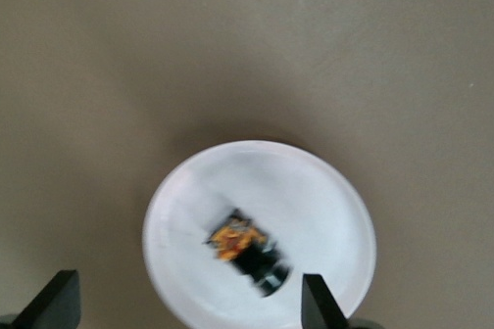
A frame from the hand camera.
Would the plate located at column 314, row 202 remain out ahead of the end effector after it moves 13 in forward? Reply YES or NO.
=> NO.
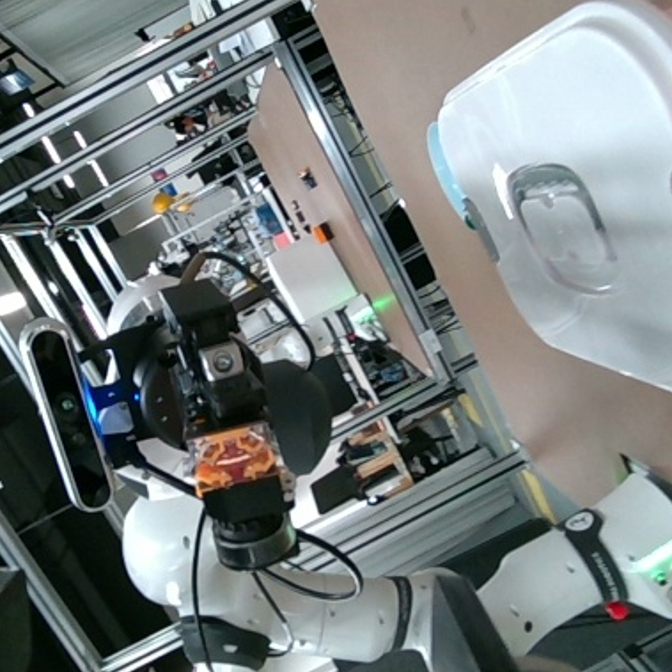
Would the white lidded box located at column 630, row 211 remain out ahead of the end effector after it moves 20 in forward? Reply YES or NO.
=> NO.
